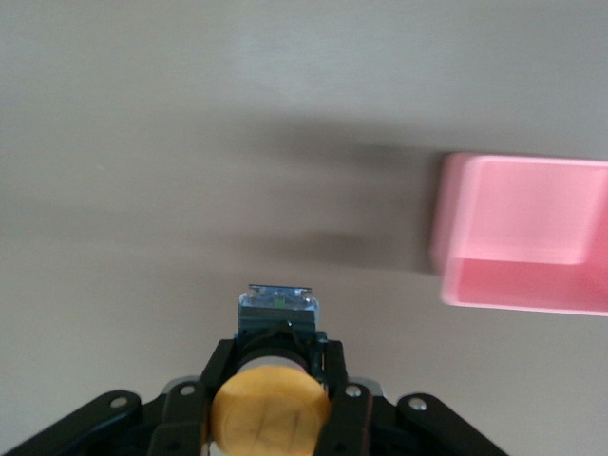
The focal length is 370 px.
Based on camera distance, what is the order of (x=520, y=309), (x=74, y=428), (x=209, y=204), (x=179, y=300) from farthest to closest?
(x=179, y=300), (x=209, y=204), (x=520, y=309), (x=74, y=428)

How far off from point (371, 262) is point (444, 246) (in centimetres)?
7.5

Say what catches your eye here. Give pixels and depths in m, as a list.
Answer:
- yellow button (271, 413): 0.115 m

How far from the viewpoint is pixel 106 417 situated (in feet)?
0.34

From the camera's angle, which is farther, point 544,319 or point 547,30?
point 544,319

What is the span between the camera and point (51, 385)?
0.41 meters

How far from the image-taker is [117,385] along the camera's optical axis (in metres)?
0.40

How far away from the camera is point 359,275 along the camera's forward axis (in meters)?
0.34

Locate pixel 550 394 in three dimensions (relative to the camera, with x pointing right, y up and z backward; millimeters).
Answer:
(249, -169, -371)

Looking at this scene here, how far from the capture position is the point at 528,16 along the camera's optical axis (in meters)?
0.27

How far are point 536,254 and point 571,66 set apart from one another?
0.501 ft

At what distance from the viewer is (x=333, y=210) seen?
0.32m

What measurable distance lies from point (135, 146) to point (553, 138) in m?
0.35

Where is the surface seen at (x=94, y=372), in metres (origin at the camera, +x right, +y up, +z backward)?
(-0.232, -0.157, -0.398)

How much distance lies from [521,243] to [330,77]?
0.22 metres

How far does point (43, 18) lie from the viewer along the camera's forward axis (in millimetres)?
289

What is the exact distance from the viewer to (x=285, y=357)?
0.437ft

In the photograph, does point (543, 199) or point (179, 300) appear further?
point (179, 300)
